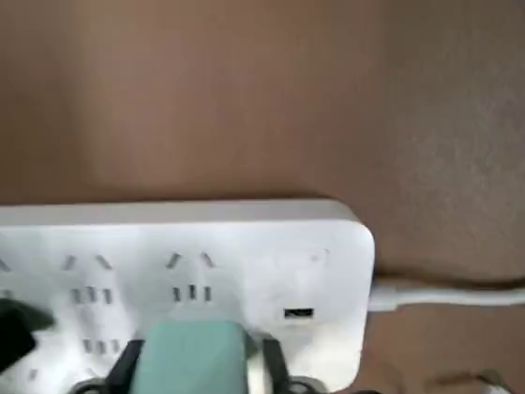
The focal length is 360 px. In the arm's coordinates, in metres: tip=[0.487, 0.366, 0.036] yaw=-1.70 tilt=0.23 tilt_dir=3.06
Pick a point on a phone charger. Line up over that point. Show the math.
Phone charger: pixel (191, 379)
Going straight down, the gripper lands at: (206, 353)
Offset right in the picture ≈ -0.003 m
Offset up in the picture ≈ 0.018 m, ignoring height (the point only appears below the landing spot because of the viewpoint)
Picture right, in the arm's axes = (cos(yaw), sin(yaw)) = (cos(-1.70), sin(-1.70)) = (-0.129, -0.992)
Picture up, in the arm's axes = (-sin(yaw), cos(yaw)) = (0.992, -0.129)
Move = offset right · picture right + offset up · picture up = -0.003 · (-0.129, -0.992) + 0.018 · (0.992, -0.129) = (0.018, 0.001) m
Target = tip + move = (0.487, 0.366) + (0.018, 0.001) = (0.505, 0.367) m
Distance to move = √(0.018² + 0.001²) = 0.018 m
Lined up already (within 0.02 m)? 0.018 < 0.02, so yes
